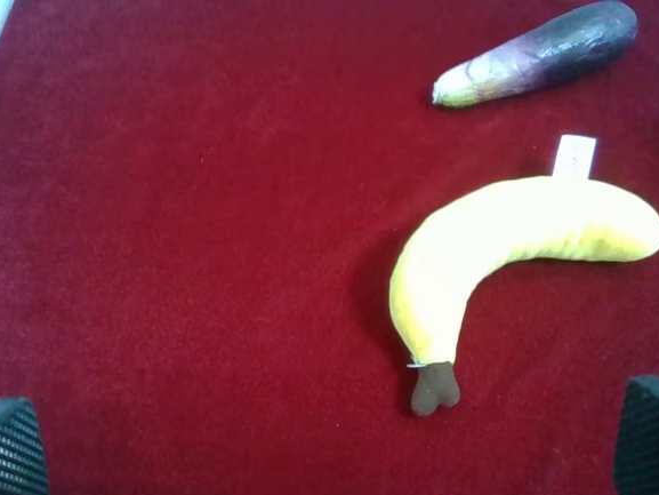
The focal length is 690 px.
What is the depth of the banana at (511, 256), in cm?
40.9
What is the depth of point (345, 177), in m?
0.46
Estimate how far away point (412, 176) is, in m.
0.46
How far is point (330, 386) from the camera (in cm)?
37.9
